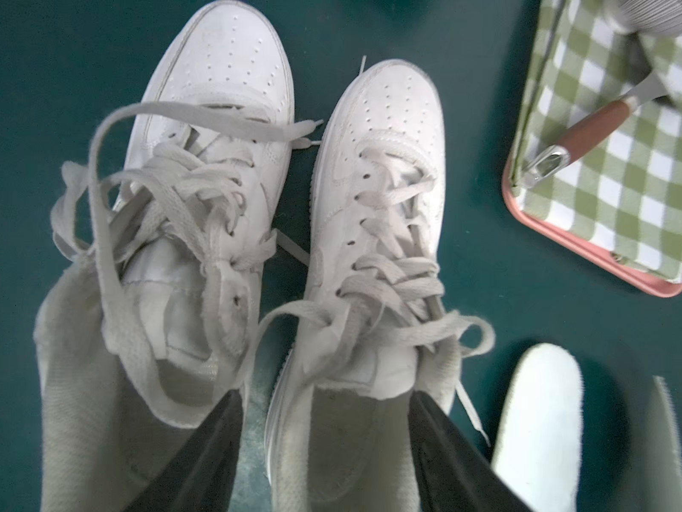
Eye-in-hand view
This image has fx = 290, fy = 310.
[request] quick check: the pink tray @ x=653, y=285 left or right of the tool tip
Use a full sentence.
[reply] To reach the pink tray, the hand has to go right.
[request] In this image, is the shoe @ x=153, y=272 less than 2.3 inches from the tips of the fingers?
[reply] no
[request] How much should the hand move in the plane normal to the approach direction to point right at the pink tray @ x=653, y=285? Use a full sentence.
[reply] To line the gripper up with the pink tray @ x=653, y=285 in its own frame, it should move 11.8 inches to the right and 2.2 inches down.
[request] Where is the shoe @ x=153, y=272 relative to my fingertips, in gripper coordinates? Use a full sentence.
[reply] The TCP reaches the shoe @ x=153, y=272 after a tool-frame translation of 2.7 inches to the left, 1.2 inches up and 1.4 inches forward.
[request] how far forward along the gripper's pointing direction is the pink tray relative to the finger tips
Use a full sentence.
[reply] Only counting the approach direction, the pink tray is forward of the fingertip plane by 6.3 inches.
